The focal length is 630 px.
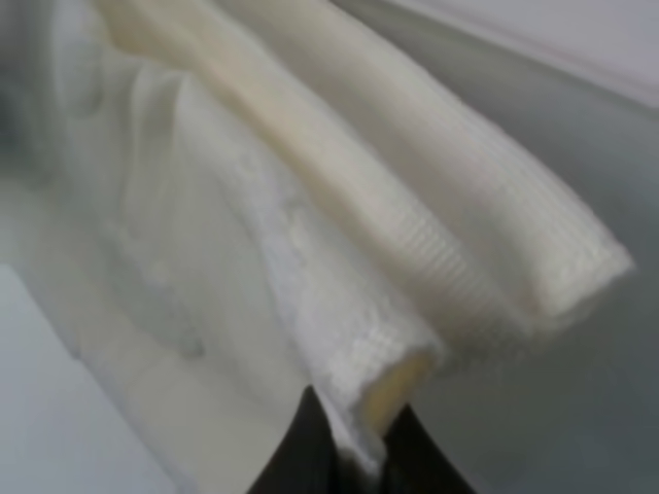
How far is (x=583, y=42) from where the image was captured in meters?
0.17

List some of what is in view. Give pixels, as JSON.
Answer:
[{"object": "grey table", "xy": [576, 411]}, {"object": "cream towel", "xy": [413, 195]}]

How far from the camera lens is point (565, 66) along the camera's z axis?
17.2cm

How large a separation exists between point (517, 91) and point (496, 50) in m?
0.01

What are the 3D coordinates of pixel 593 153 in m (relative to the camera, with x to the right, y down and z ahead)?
(0.071, -0.026, 0.173)

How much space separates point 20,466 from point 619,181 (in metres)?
0.25

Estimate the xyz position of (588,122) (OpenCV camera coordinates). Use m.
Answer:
(0.070, -0.035, 0.172)

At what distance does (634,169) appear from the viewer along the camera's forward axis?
171 mm

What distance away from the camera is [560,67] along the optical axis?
17.2 centimetres

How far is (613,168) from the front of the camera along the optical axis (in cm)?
17.2

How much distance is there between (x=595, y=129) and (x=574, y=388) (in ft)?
0.26

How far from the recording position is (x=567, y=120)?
0.570ft

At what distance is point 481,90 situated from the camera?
18.0cm

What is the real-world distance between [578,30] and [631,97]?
0.075 feet

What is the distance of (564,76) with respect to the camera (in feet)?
0.56
